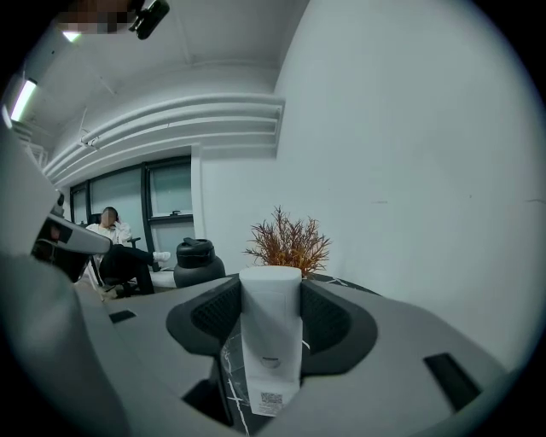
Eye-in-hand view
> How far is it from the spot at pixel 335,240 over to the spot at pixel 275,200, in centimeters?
109.4 cm
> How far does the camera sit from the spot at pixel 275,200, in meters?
1.578 m
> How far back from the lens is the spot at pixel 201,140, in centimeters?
133.3 cm
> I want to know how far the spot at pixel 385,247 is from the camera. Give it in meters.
0.320 m
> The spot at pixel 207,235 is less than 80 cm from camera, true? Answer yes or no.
no
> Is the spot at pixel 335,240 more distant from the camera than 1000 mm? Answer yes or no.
no
